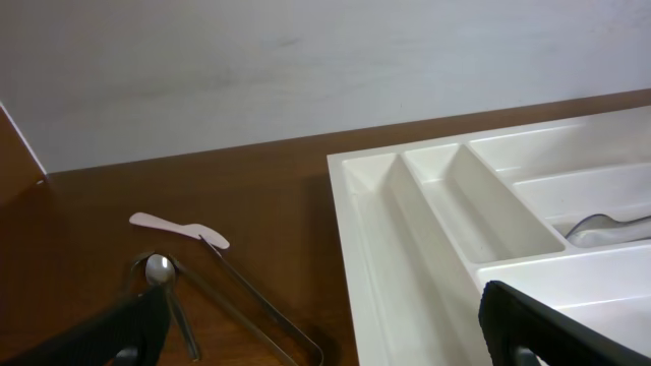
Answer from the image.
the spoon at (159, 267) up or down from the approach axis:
down
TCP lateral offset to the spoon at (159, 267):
175 mm left
